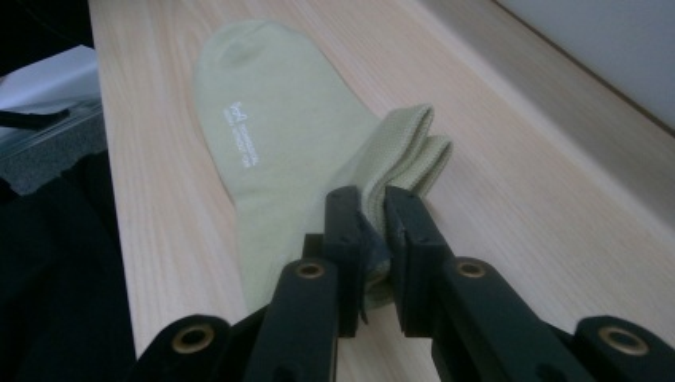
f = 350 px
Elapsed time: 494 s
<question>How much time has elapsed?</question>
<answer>The elapsed time is 494 seconds.</answer>
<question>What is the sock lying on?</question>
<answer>A light wood-grain surface</answer>
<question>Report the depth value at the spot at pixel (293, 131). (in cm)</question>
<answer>About 17.7 centimeters</answer>
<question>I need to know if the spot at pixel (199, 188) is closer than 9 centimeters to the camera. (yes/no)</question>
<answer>No</answer>
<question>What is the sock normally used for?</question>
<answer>Covering a foot</answer>
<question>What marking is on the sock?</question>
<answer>Small white printed text</answer>
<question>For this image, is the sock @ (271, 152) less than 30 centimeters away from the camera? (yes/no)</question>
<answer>Yes</answer>
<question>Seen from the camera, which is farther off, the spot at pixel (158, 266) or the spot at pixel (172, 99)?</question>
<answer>The spot at pixel (172, 99)</answer>
